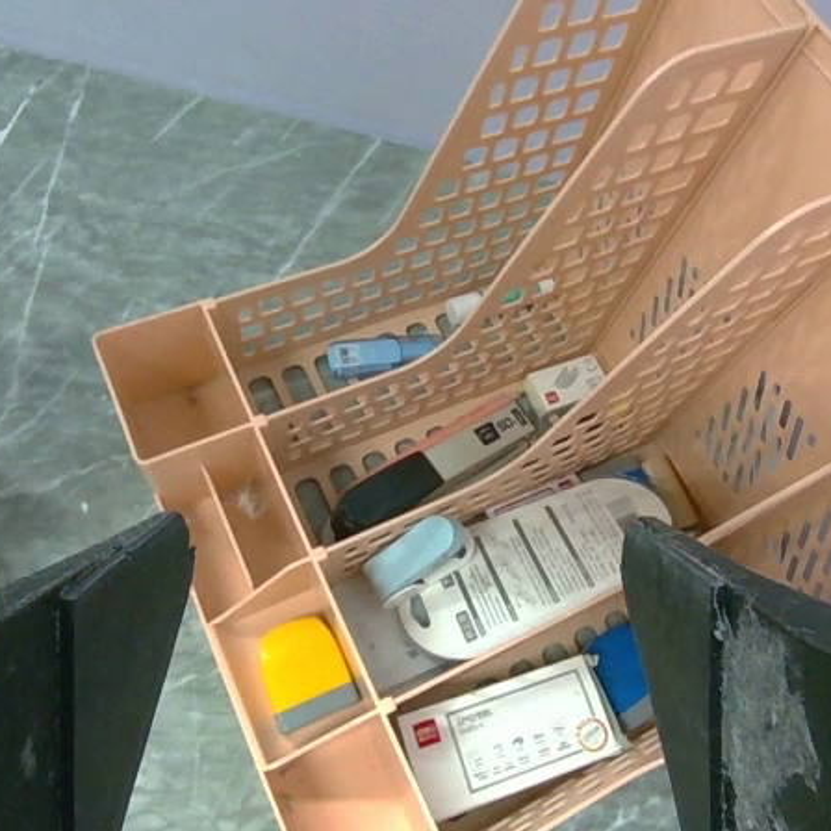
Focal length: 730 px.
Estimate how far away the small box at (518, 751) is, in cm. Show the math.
Physical size ≈ 5.5 cm
Endpoints: (493, 685), (532, 787)
Size in the image = √((532 − 493)² + (787 − 685)²) = 109 px
Distance from the camera = focal length × physical size / size in the image = 730 × 5.5 / 109 = 36.8 cm
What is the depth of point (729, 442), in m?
0.441
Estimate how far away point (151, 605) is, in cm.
12.3
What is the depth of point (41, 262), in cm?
50.9
